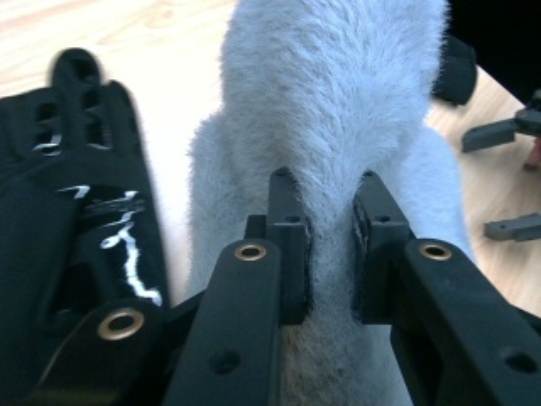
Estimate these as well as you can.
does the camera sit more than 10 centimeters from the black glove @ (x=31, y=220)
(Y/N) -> Y
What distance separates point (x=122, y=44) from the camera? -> approx. 26.4 centimeters
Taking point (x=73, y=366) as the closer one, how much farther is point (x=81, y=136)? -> approx. 15.6 centimeters
